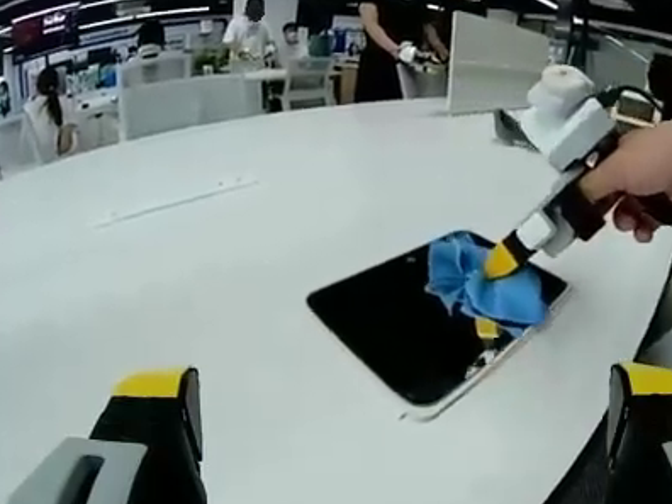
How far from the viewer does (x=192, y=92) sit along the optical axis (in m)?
1.18

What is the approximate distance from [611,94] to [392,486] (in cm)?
32.9

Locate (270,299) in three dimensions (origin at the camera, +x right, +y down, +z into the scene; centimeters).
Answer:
(-6.9, 4.9, 37.0)

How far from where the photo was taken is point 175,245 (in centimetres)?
48.7

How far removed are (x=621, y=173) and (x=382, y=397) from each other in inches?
9.60

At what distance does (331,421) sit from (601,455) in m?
0.19

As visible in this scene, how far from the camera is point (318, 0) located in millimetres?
4101

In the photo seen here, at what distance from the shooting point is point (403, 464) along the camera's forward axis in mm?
202

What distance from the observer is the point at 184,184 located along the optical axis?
28.70 inches

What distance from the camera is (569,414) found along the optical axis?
207mm

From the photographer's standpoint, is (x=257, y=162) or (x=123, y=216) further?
(x=257, y=162)

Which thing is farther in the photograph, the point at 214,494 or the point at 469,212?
the point at 469,212

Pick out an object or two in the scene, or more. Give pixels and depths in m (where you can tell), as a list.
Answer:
- dark rectangular mirror [420,319]
- blue cloth [477,284]: 0.314 m
- thin strip [173,196]: 0.673 m
- round white table [180,280]: 0.407 m

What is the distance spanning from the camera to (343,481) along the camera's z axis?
19.5 cm

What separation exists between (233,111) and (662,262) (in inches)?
55.46

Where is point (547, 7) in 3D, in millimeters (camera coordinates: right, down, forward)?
(2992, -3647, 3732)

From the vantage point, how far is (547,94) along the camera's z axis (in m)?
0.22

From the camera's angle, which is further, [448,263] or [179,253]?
[179,253]
